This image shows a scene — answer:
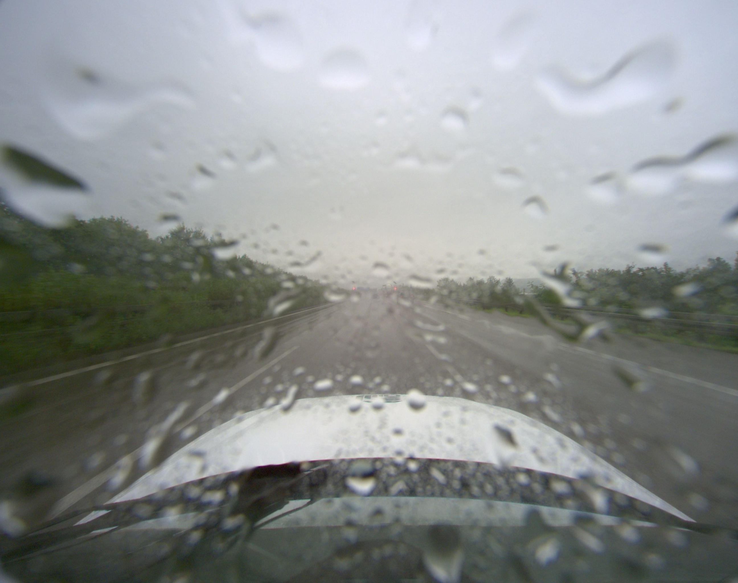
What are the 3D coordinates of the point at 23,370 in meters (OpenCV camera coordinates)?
(-6.71, 1.53, 5.28)

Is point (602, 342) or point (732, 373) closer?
point (732, 373)

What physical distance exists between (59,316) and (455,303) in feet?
103

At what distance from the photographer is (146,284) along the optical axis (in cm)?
865

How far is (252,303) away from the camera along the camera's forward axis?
50.2 ft

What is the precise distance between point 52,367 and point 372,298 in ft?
149

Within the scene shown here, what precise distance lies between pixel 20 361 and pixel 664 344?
15.3m

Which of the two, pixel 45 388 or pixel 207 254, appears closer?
pixel 45 388

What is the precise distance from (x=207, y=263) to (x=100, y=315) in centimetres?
4504

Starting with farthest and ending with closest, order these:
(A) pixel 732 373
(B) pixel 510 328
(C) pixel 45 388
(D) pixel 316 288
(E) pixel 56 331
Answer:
(D) pixel 316 288 → (B) pixel 510 328 → (E) pixel 56 331 → (C) pixel 45 388 → (A) pixel 732 373

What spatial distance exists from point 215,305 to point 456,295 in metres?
38.3

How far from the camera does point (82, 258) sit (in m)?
26.7

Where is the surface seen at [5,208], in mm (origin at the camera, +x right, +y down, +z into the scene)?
(-34245, -7437, 25668)

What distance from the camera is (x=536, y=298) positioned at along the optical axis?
20944 mm

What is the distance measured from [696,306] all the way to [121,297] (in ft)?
84.0

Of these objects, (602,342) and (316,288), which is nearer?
(602,342)

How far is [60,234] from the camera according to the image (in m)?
25.9

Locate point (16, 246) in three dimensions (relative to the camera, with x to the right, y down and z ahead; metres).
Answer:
(-27.54, -3.30, 21.25)

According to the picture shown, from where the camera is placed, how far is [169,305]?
9559 mm

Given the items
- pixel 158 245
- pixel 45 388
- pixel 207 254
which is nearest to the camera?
pixel 45 388

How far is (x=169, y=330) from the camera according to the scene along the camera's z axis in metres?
9.08

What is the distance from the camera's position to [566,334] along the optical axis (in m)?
9.83

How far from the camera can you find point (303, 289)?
2905 cm
